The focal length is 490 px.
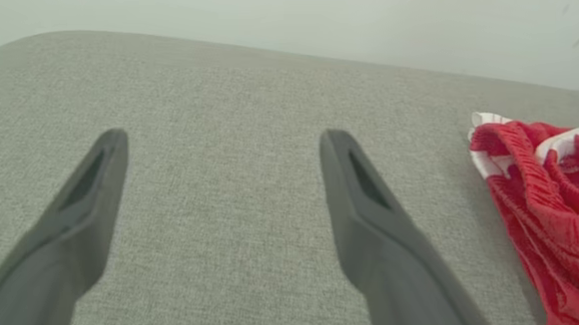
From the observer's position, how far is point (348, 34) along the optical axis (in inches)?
23.78

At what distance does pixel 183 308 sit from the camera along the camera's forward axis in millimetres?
222

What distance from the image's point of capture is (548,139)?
11.54 inches

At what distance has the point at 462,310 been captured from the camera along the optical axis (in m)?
0.071

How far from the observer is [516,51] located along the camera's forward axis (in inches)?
24.31

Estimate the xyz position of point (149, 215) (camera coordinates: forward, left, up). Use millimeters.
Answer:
(257, 75, -29)

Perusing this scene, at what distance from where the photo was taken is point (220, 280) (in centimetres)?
23.5

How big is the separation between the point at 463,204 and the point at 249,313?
5.58 inches

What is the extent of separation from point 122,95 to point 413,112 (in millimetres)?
217

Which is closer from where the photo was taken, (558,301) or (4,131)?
(558,301)

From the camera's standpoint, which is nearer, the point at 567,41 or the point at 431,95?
the point at 431,95

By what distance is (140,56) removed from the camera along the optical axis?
406 millimetres

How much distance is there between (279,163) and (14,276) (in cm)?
23.7

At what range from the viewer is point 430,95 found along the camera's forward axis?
1.340 feet

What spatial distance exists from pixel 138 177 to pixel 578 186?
0.759 ft

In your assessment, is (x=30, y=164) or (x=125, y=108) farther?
(x=125, y=108)

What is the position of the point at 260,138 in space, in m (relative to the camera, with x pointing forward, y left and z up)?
(0.322, 0.020, 0.016)

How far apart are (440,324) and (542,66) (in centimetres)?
64.4

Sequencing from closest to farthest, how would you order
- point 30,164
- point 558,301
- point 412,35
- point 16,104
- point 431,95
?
point 558,301, point 30,164, point 16,104, point 431,95, point 412,35

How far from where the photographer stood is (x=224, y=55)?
1.410 feet

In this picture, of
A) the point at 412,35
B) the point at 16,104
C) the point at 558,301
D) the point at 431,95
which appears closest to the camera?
the point at 558,301

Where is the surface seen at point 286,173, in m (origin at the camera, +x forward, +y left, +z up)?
(0.295, 0.003, -0.006)

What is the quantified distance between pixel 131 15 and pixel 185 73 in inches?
10.32
